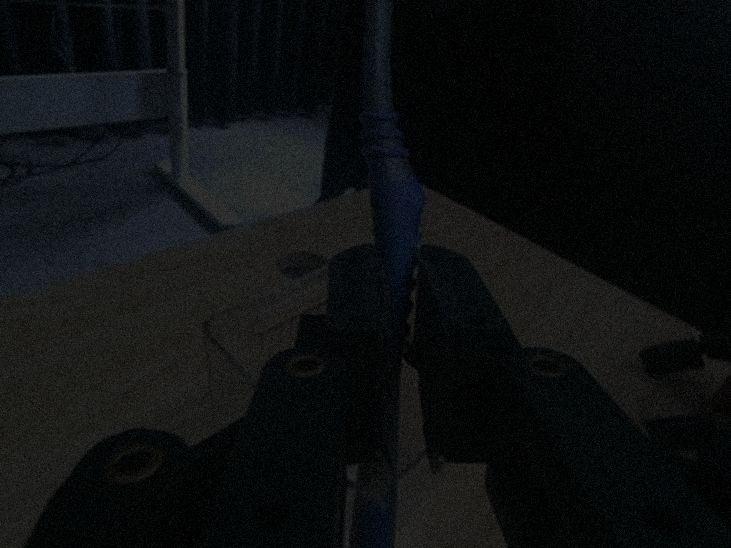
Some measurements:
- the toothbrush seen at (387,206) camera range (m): 0.100
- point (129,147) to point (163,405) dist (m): 1.962
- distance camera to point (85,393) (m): 0.293
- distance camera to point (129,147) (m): 1.971
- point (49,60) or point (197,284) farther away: point (49,60)
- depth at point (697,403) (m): 0.394
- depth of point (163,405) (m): 0.298
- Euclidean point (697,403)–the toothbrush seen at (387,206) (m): 0.406
